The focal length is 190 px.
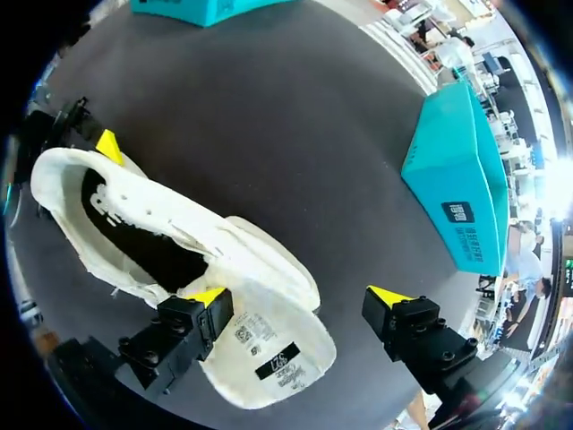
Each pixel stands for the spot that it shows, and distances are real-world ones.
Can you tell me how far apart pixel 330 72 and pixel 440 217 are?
0.313m

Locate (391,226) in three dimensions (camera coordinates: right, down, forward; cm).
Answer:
(13.9, 0.9, 26.1)

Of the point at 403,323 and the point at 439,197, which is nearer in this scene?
the point at 403,323

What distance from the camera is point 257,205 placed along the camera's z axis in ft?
0.640

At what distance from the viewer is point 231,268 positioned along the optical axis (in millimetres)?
102

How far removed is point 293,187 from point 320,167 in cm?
4.5

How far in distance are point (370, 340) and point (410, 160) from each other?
30.5 centimetres

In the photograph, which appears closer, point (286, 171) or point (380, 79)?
point (286, 171)

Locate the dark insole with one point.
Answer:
(114,218)

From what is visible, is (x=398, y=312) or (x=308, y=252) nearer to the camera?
(x=398, y=312)

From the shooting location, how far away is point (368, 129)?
0.814 feet

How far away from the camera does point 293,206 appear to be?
0.684 ft

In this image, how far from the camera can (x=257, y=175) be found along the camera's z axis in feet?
0.639

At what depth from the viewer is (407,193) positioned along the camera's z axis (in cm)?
27.6

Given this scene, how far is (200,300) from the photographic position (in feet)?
0.257

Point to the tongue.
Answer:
(269,353)

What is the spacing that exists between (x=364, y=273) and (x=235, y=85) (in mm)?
302

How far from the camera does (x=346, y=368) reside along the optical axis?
9.32 inches

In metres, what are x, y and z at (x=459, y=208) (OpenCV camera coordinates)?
(0.259, -0.020, 0.223)
